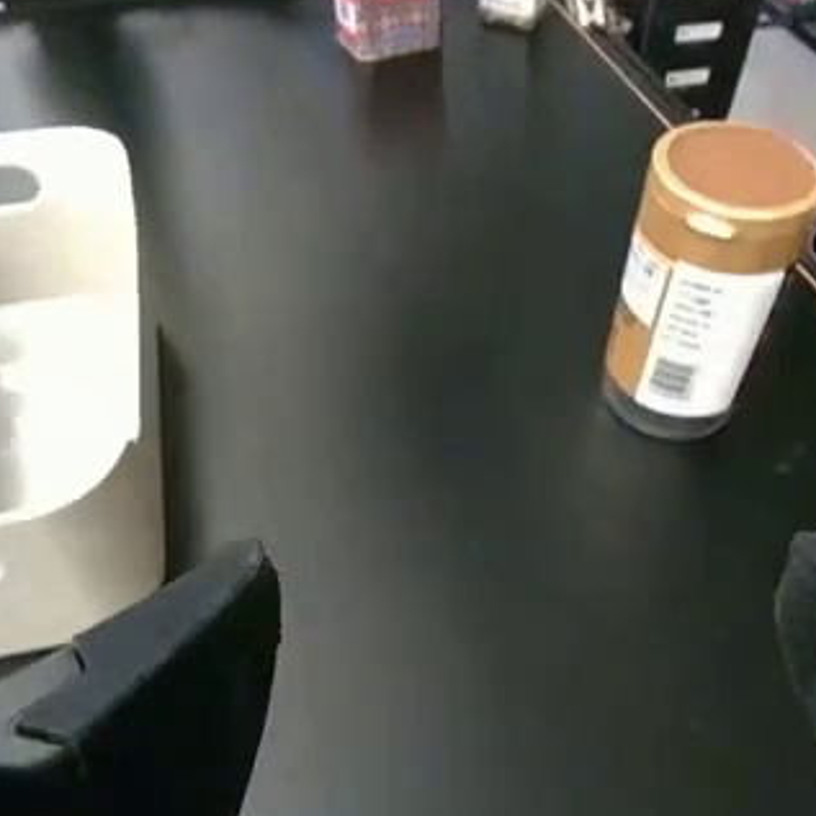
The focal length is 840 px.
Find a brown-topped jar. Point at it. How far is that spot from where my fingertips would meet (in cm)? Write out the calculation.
Where the fingertips would meet: pixel (527, 581), depth ≈ 11.0 cm
Brown-topped jar: pixel (737, 181), depth ≈ 27.5 cm
Forward = object depth − fingertip depth = 27.5 − 11.0 = 16.5 cm
Right of the fingertips ≈ 8.5 cm
Down from the fingertips ≈ -10.3 cm
Straight-line distance = √(forward² + right² + down²) = √(16.5² + 8.5² + (-10.3)²) = 21.2 cm
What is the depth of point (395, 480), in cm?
32.9
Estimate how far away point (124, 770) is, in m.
0.066
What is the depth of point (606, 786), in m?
0.254
